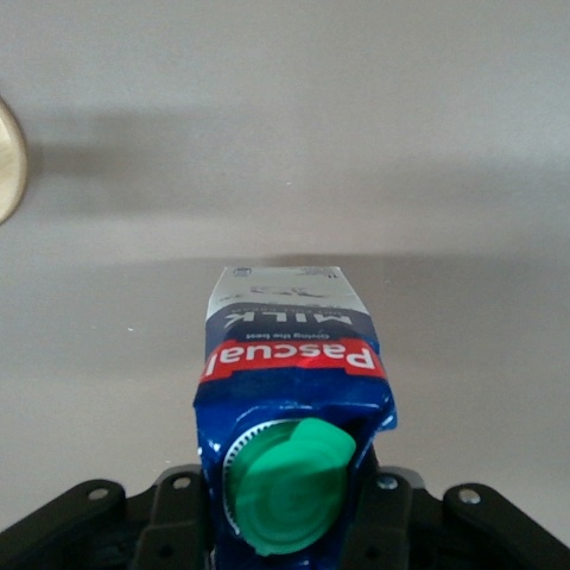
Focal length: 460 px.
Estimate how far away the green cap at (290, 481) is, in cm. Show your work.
Real span ≈ 3.6 cm
Endpoints: (240, 533), (342, 430)
Span in pixels = √((342 - 240)² + (533 - 430)²) = 145 px
Depth = focal length × real span / span in pixels = 460 × 3.6 / 145 = 11.4 cm
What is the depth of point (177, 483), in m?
0.12
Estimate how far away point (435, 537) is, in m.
0.11
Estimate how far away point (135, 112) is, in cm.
33.3
